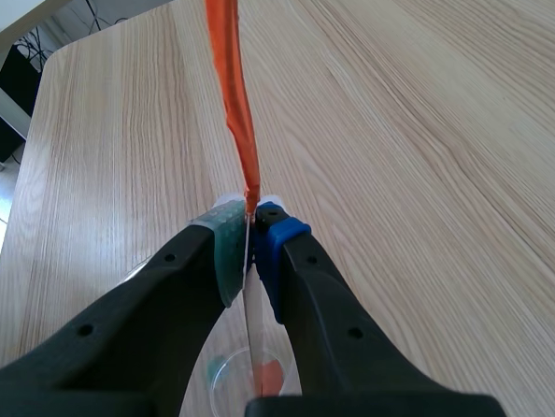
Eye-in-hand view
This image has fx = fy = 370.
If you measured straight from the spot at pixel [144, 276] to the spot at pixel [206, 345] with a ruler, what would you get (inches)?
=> ~7 inches
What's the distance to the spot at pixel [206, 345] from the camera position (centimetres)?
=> ~23 centimetres
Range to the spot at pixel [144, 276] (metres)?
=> ~0.08 metres
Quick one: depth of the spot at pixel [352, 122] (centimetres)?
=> ~31 centimetres
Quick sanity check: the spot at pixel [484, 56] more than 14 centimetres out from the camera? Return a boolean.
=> True
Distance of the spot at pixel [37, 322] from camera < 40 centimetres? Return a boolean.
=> True
